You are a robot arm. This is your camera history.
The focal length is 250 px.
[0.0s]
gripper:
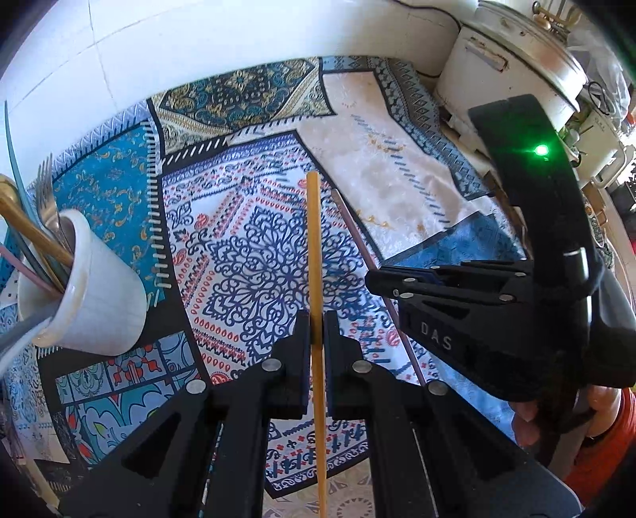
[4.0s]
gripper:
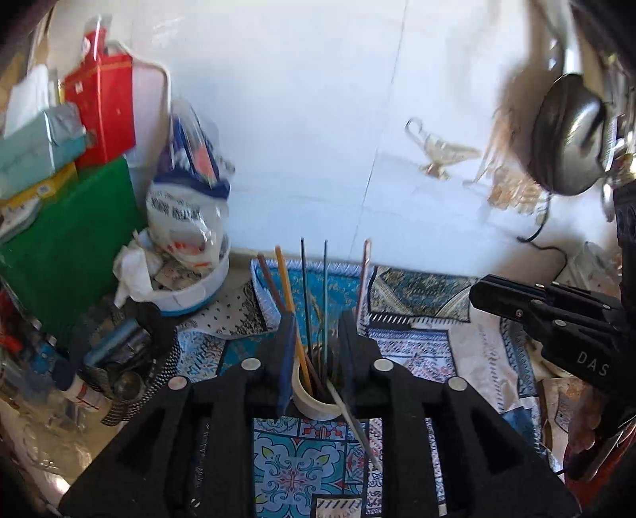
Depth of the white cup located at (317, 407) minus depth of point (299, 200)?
-6.5 inches
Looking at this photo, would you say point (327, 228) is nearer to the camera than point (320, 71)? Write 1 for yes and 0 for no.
0
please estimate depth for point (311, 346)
11.2 inches
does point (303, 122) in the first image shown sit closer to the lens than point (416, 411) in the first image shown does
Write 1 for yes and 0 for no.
0
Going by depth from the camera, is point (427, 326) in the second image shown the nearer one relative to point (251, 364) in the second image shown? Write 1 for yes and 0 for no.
0
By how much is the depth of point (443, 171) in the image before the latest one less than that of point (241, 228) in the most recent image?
6.3 inches
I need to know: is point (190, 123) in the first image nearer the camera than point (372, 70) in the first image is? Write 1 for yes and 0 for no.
1
